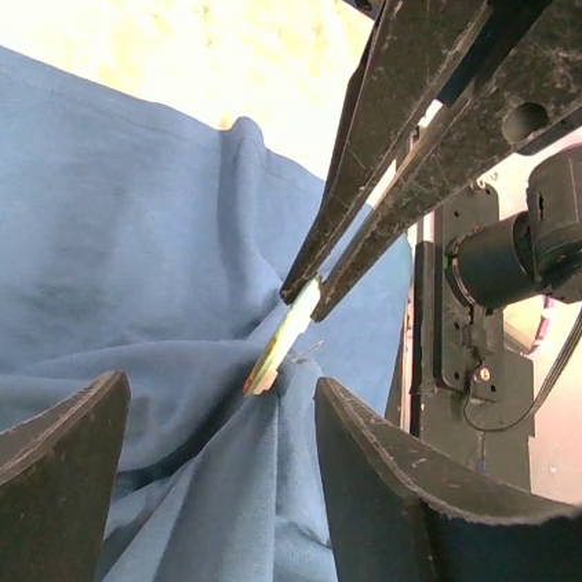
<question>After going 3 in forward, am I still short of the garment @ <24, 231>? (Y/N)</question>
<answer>Y</answer>
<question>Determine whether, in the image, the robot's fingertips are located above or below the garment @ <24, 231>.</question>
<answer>below</answer>
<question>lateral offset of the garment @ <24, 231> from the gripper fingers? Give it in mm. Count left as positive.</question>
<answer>+110</answer>
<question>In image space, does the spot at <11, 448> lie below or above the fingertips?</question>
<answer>below</answer>
